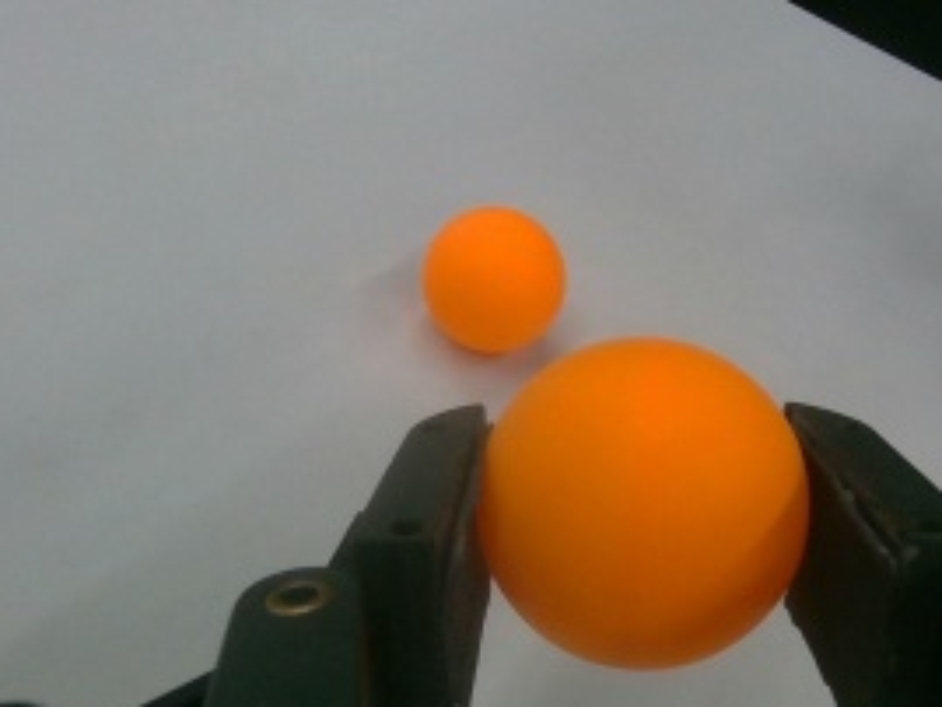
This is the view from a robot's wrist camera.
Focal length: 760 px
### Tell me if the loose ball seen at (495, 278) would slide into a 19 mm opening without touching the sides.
nope

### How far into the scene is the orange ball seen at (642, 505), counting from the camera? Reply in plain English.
Looks like 68 mm.

